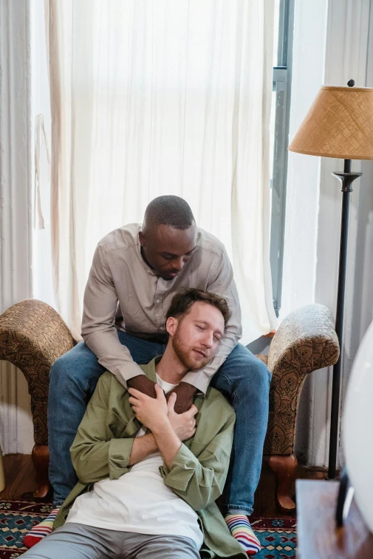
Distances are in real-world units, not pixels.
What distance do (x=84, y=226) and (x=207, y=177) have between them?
0.58 m

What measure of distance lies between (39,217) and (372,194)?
145 centimetres

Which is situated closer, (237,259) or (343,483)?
(343,483)

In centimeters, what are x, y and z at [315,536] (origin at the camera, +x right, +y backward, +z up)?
(19, -100, -39)

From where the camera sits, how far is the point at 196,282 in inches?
96.2

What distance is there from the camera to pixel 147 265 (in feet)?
7.87

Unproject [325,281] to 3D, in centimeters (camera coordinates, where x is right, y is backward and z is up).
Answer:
(60, -285, -1)

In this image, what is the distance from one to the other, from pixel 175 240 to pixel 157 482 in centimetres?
74

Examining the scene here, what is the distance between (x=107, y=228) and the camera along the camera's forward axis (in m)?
2.92

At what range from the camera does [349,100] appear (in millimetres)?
2221

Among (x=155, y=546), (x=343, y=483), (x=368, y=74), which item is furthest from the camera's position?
(x=368, y=74)

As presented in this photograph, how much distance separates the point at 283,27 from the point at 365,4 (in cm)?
42

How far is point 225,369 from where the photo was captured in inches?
93.0

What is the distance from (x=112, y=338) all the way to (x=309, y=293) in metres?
1.01

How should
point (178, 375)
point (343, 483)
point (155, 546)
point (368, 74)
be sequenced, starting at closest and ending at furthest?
point (343, 483) → point (155, 546) → point (178, 375) → point (368, 74)

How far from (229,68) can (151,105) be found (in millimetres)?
364

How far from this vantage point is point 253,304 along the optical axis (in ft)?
9.58

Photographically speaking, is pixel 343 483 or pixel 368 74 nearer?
pixel 343 483

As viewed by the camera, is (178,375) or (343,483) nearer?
(343,483)

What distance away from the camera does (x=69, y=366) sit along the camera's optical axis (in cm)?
232

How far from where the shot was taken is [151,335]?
2.55m

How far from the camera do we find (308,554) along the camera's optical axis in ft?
3.15

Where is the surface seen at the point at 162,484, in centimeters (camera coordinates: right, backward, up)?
(-7, -186, -58)
